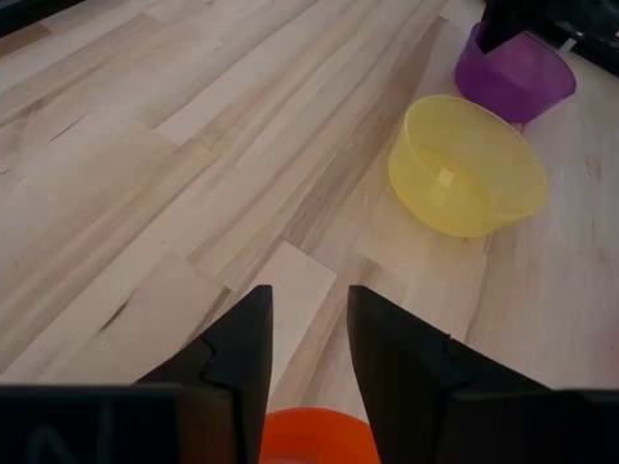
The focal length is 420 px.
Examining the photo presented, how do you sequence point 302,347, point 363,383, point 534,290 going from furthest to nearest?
point 534,290, point 302,347, point 363,383

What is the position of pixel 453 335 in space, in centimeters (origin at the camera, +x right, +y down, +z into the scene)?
(9.4, 6.9, 28.1)

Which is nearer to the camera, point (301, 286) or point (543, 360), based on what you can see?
point (301, 286)

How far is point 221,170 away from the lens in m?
0.288

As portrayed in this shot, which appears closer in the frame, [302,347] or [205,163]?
[302,347]

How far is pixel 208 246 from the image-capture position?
0.254m

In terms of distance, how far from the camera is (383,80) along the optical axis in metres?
0.416

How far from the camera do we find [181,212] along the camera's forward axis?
0.853 ft

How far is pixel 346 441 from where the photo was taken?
21.1cm

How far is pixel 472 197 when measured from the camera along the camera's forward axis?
1.165 ft

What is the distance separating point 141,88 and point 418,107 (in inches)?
8.32

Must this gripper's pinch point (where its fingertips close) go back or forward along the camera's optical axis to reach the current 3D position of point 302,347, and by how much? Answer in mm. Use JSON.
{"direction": "forward", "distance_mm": 131}

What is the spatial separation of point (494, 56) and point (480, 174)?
181 millimetres

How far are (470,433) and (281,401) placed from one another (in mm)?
183

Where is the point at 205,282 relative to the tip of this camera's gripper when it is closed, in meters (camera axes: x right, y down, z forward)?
(-0.063, 0.010, 0.131)

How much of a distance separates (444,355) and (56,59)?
0.334 meters

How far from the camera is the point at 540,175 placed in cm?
33.2

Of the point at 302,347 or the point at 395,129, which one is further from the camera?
the point at 395,129

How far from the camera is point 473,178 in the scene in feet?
1.208

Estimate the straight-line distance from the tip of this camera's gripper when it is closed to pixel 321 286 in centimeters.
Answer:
15.8

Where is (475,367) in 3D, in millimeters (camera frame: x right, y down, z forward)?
(25, 21, 66)

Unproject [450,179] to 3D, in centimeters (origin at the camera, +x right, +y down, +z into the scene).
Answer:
(11.8, -4.4, 36.1)

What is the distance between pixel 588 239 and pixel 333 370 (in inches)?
11.25

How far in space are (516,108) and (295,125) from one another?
24.8 cm

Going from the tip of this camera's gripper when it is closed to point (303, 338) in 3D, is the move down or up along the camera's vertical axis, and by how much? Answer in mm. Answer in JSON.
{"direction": "down", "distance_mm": 42}

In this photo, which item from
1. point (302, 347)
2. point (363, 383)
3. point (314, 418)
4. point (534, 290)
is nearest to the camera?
point (363, 383)

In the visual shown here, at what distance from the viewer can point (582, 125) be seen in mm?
500
